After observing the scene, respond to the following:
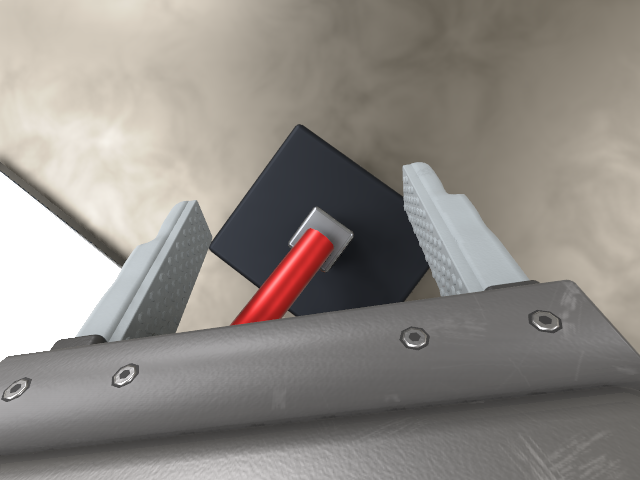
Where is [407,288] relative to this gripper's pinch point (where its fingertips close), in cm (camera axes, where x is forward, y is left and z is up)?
(6.5, -6.0, -4.5)

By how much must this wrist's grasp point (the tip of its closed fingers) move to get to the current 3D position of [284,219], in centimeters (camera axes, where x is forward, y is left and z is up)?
(7.2, 1.5, -0.3)

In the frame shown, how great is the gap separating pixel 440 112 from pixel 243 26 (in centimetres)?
16.9

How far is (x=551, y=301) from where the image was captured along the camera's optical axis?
60mm

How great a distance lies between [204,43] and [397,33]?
0.499 ft

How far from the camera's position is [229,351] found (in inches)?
2.50

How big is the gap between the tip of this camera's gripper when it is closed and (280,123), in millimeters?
152

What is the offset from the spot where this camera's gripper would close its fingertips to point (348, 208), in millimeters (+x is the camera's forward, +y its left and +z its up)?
(69, -25, 4)

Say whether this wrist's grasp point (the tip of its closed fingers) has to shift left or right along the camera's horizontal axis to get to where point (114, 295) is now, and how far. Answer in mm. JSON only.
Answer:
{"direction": "left", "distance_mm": 52}

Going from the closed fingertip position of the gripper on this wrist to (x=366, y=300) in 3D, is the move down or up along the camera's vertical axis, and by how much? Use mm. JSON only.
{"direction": "down", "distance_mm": 52}

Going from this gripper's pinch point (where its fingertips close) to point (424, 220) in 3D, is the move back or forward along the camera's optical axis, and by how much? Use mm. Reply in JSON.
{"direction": "back", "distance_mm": 34}

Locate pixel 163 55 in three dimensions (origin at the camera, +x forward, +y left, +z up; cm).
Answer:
(29.1, 12.6, 14.9)

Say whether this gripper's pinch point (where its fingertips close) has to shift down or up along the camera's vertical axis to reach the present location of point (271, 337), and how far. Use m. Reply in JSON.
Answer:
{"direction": "down", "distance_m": 0.033}

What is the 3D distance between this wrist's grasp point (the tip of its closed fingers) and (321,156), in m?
0.080

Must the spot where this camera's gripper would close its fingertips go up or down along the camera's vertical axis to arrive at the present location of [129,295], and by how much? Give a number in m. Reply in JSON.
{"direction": "down", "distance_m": 0.031}

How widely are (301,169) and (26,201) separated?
0.226 metres

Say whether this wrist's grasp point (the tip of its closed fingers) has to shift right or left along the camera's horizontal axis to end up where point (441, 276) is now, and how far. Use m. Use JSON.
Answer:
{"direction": "right", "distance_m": 0.043}

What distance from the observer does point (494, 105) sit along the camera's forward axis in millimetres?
268

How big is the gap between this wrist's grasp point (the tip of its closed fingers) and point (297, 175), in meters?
0.076

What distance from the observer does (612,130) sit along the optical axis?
261mm
